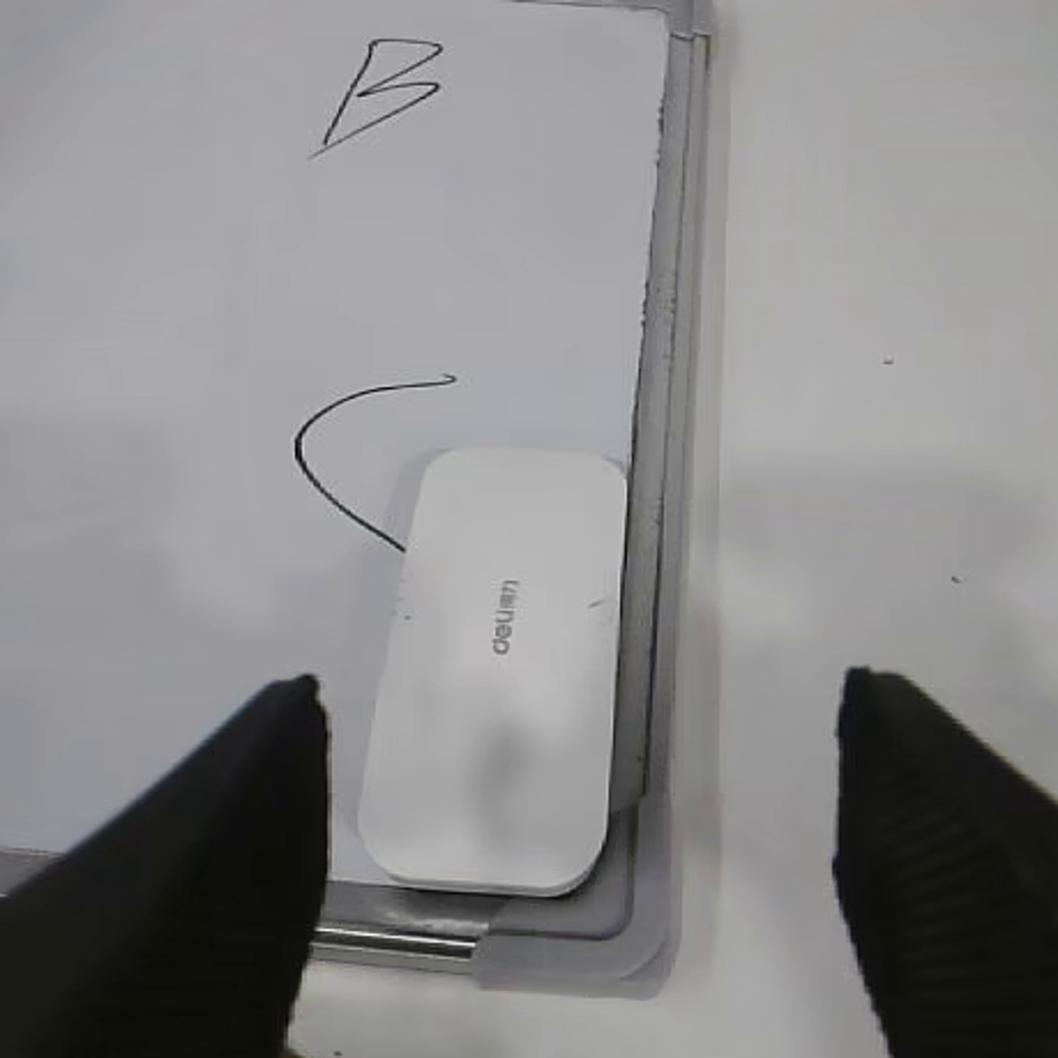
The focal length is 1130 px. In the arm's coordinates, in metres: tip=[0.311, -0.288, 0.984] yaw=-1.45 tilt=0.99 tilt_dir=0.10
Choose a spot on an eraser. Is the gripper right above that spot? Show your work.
Eraser: pixel (496, 669)
Where the gripper would land: (547, 1026)
Offset right in the image ≈ -0.014 m
Offset up in the image ≈ 0.079 m
Image right, in the arm's axes = (cos(yaw), sin(yaw)) = (cos(-1.45), sin(-1.45)) = (0.121, -0.993)
Image up, in the arm's axes = (-sin(yaw), cos(yaw)) = (0.993, 0.121)
Move = offset right * image right + offset up * image up = -0.014 * (0.121, -0.993) + 0.079 * (0.993, 0.121) = (0.077, 0.023) m
Target = tip + move = (0.311, -0.288) + (0.077, 0.023) = (0.388, -0.265) m
Distance to move = sqrt(0.077^2 + 0.023^2) = 0.080 m
Lined up (within 0.02 m)? 0.080 >= 0.02, so no
